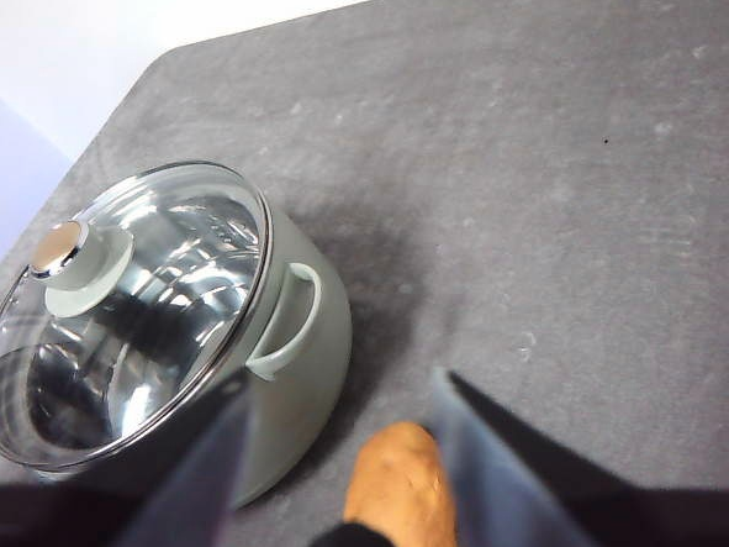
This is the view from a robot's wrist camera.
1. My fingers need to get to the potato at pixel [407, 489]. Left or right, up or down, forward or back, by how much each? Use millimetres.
35 millimeters right, then 150 millimeters down, then 127 millimeters forward
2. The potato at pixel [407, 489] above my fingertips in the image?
no
